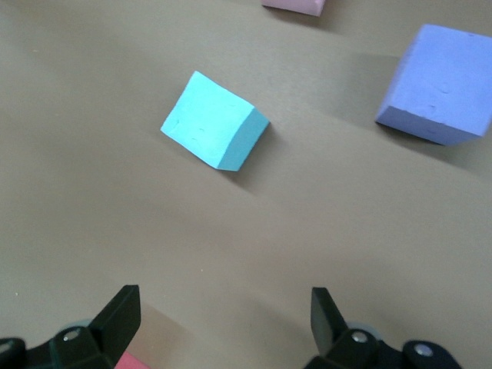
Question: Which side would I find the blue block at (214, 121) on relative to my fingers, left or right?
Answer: Left for the blue block at (214, 121).

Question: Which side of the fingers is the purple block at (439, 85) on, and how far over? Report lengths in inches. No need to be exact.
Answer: 6 inches to the right or so.

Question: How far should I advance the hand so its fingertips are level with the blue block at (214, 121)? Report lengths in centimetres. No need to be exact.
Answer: About 9 centimetres.

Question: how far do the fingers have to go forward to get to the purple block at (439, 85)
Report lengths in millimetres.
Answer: Approximately 49 millimetres.

